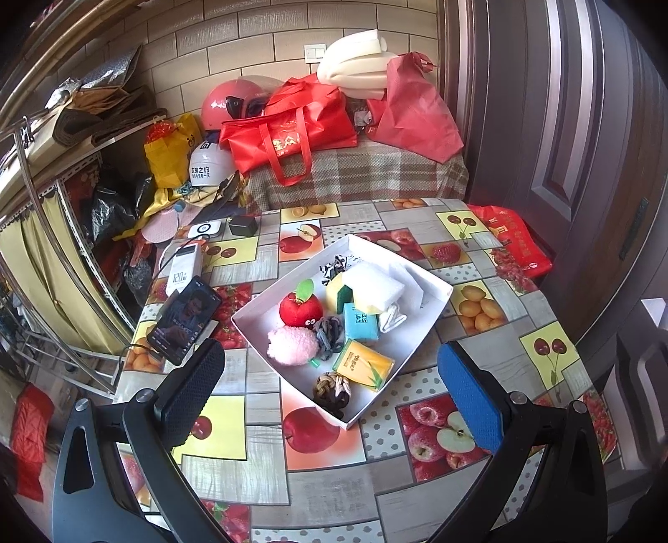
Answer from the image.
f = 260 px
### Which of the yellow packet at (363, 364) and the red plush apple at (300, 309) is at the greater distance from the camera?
The red plush apple lies farther out.

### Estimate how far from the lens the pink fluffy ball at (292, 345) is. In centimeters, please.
It's about 35.2 cm away.

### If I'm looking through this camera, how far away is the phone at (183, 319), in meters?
The depth is 0.388 m.

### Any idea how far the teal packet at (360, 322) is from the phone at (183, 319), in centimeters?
Around 30.0 cm.

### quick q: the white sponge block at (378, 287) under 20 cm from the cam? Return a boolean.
false

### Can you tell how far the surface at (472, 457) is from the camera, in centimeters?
Roughly 24.0 cm from the viewpoint.

